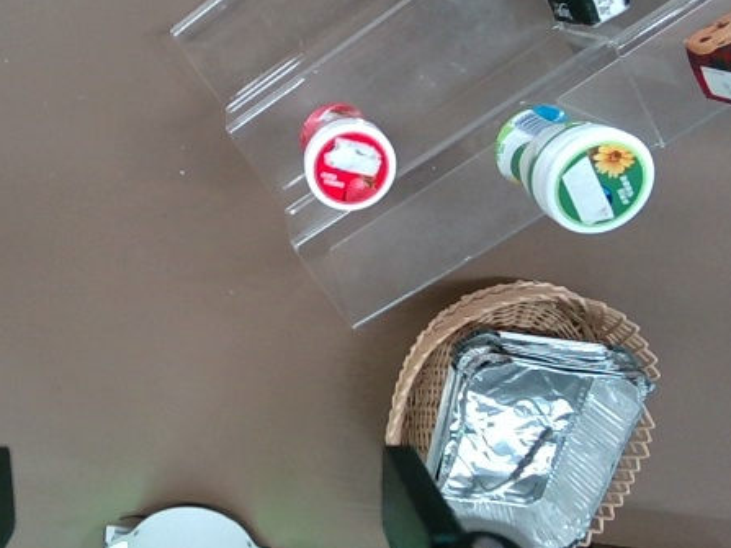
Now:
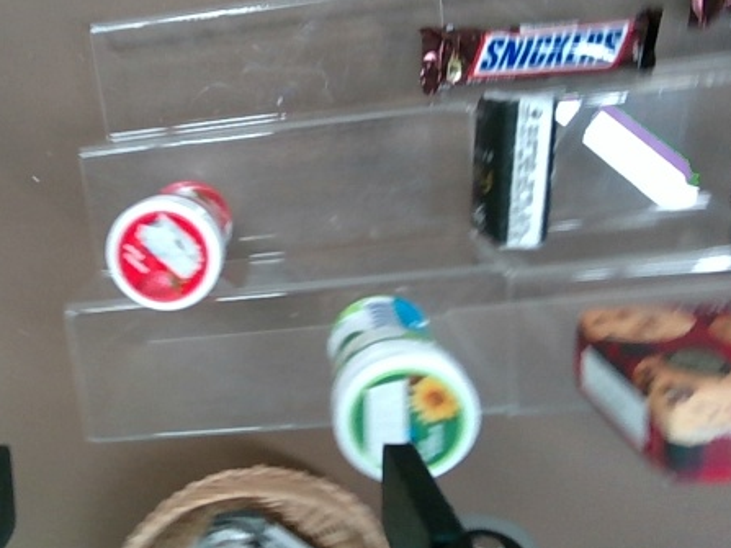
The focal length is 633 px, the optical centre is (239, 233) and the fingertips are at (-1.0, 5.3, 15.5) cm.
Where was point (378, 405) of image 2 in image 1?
[575, 183]
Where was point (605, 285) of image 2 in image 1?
[695, 9]
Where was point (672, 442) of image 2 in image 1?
out of view
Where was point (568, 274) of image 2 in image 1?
[661, 16]
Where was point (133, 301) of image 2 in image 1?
[343, 211]
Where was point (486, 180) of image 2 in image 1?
out of view
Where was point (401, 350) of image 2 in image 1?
[572, 138]
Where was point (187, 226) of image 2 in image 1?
[358, 137]
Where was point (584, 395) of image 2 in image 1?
[719, 99]
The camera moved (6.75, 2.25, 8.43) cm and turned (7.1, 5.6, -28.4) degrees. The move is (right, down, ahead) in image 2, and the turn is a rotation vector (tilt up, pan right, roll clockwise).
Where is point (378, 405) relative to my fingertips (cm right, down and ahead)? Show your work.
Match in image 1: (575, 183)
Lens distortion: small
Corrected for the turn = (575, 183) rotated by (-7.1, -5.6, 28.4) degrees = (471, 405)
Shift in x = 471 − 378 = 93 px
Pixels from centre = 471 − 239 = 232 px
Depth = (focal length × move right − pixels from centre × move ahead) / shift = (633 × 6.75 − 232 × 8.43) / 93 = (4272.75 − 1955.76) / 93 = 2316.99 / 93 = 24.9 cm
Right of the camera = (x − centre x) × depth / focal length = (378 − 239) × 24.9 / 633 = 5.5 cm
Down from the camera = (y − centre y) × depth / focal length = (405 − 233) × 24.9 / 633 = 6.8 cm
From the fingertips = (right, down, depth) − fingertips = (5.5, 6.8, 24.9) − (-1.0, 5.3, 15.5) = (6.5, 1.5, 9.4) cm
Between the fingers? no
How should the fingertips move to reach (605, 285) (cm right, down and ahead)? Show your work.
Match in image 1: (695, 9)
Lens distortion: small, but the shift is too small to rely on once the turn is undone
Estimated depth ≈ 31.2 cm
Right of the camera ≈ 18.3 cm
Down from the camera ≈ 2.6 cm
From the fingertips = (right, down, depth) − fingertips = (18.3, 2.6, 31.2) − (-1.0, 5.3, 15.5) = (19.3, -2.7, 15.7) cm
Between the fingers? no
